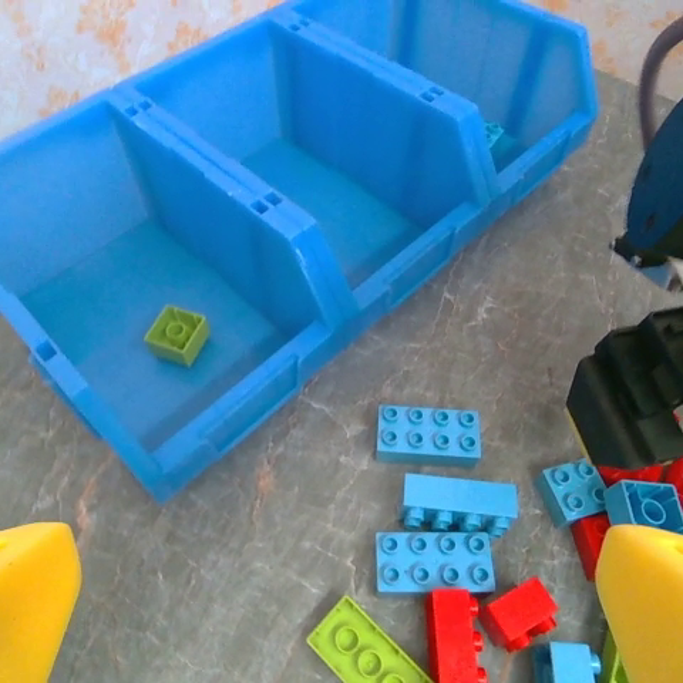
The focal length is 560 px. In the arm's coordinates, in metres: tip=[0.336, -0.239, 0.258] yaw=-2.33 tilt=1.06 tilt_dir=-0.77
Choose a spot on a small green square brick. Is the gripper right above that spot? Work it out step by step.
Small green square brick: at (179, 333)
Where the gripper would land: (333, 674)
Offset right in the image ≈ -0.108 m
Offset up in the image ≈ 0.208 m
Image right, in the arm's axes = (cos(yaw), sin(yaw)) = (cos(-2.33), sin(-2.33)) = (-0.688, -0.725)
Image up, in the arm's axes = (-sin(yaw), cos(yaw)) = (0.725, -0.688)
Move = offset right * image right + offset up * image up = -0.108 * (-0.688, -0.725) + 0.208 * (0.725, -0.688) = (0.225, -0.065) m
Goal = tip + move = (0.336, -0.239) + (0.225, -0.065) = (0.561, -0.304) m
Length of the move = sqrt(0.225^2 + (-0.065)^2) = 0.234 m
Lined up (within 0.02 m)? 0.234 >= 0.02, so no
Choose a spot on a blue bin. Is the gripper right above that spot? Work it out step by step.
Blue bin: at (410, 96)
Where the gripper would land: (333, 674)
Offset right in the image ≈ 0.056 m
Offset up in the image ≈ 0.339 m
Image right, in the arm's axes = (cos(yaw), sin(yaw)) = (cos(-2.33), sin(-2.33)) = (-0.688, -0.725)
Image up, in the arm's axes = (-sin(yaw), cos(yaw)) = (0.725, -0.688)
Move = offset right * image right + offset up * image up = 0.056 * (-0.688, -0.725) + 0.339 * (0.725, -0.688) = (0.207, -0.274) m
Goal = tip + move = (0.336, -0.239) + (0.207, -0.274) = (0.543, -0.513) m
Length of the move = sqrt(0.207^2 + (-0.274)^2) = 0.343 m
Lined up (within 0.02 m)? 0.343 >= 0.02, so no
